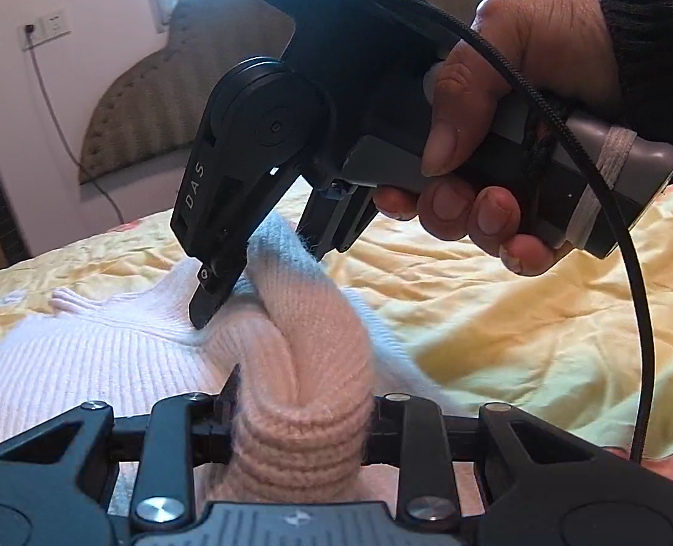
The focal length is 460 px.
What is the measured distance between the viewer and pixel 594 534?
51 millimetres

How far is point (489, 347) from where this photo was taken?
0.255m

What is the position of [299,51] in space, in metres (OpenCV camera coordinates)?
(-0.012, -0.081, 0.155)

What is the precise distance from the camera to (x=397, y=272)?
355mm

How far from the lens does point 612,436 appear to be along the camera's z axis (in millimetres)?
164

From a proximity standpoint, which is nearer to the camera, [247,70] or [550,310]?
[247,70]

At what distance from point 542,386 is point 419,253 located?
181 millimetres

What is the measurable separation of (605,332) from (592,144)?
0.145 metres

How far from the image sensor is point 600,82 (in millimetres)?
133

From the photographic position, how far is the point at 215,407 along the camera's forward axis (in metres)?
0.103

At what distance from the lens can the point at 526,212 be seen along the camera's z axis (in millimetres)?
155

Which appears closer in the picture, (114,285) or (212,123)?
(212,123)

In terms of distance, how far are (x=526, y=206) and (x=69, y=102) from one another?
1416 millimetres

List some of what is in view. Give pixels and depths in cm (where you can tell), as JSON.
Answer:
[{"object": "sweater", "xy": [308, 372]}, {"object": "padded headboard", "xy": [154, 107], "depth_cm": 125.9}]

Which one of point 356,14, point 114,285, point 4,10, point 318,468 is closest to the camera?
point 318,468

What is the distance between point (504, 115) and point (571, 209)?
0.132 ft

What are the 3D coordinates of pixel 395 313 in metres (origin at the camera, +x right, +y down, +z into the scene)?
(0.040, 0.027, 0.307)

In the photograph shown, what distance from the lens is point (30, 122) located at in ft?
3.677
